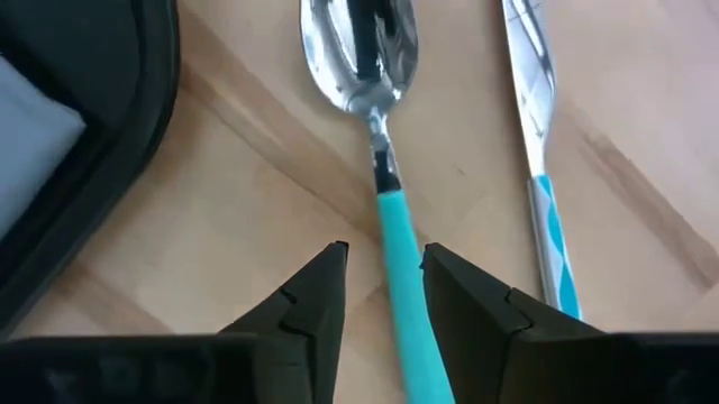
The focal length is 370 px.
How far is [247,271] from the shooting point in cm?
14.7

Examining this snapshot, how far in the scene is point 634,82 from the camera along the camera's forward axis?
13.6 cm

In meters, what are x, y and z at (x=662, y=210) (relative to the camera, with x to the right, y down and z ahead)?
(0.123, 0.004, 0.145)

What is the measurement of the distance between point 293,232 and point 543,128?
102 mm

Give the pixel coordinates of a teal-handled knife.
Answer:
(539,146)

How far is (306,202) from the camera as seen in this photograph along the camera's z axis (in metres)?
0.14

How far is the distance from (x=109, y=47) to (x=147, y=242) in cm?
7.3

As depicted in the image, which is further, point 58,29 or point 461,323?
point 58,29

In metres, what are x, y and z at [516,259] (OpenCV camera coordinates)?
(0.065, 0.024, 0.147)

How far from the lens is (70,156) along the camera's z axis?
0.13 m

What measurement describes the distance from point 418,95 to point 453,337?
3.47 inches

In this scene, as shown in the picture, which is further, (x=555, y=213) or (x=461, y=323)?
(x=555, y=213)

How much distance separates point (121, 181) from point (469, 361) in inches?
4.97

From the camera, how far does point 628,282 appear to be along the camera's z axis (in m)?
0.15

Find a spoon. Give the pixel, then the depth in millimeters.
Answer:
(362, 51), 122 millimeters

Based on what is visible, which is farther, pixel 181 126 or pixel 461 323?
pixel 181 126

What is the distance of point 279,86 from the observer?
0.14 metres

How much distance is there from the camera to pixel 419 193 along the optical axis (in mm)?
142

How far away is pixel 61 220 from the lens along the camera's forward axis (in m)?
0.13
